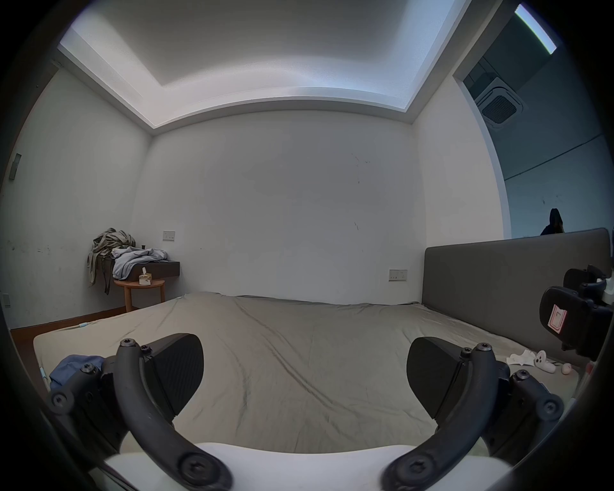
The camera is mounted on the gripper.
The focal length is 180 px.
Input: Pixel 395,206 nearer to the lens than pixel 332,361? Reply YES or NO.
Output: NO
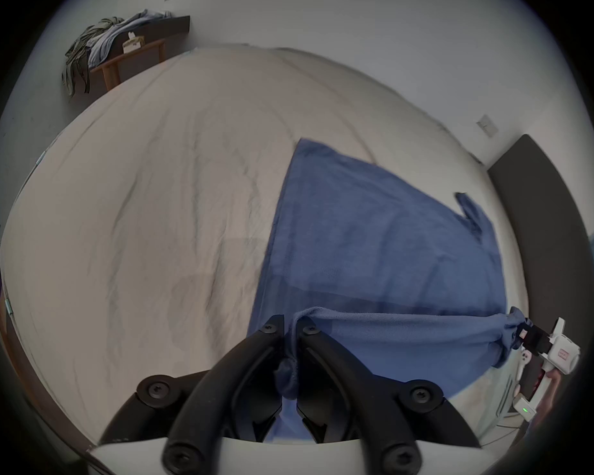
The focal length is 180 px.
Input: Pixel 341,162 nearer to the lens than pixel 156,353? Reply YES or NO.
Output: NO
